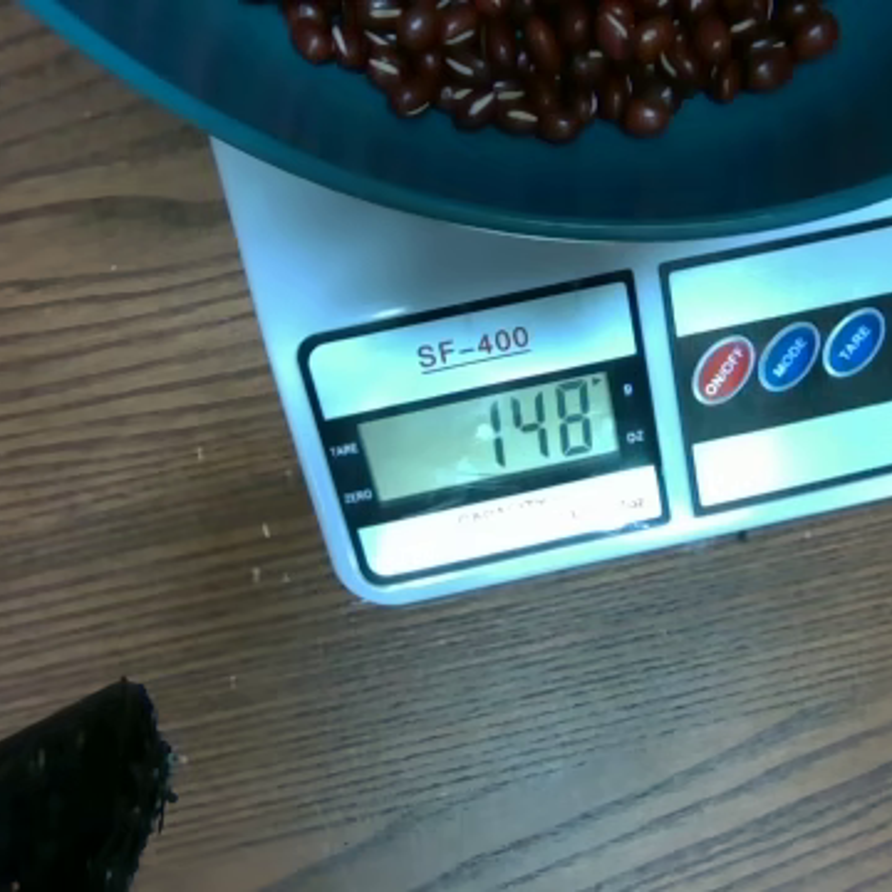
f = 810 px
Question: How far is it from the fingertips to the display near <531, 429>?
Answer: 8.5 cm

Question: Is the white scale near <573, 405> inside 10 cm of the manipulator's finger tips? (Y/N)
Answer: Y

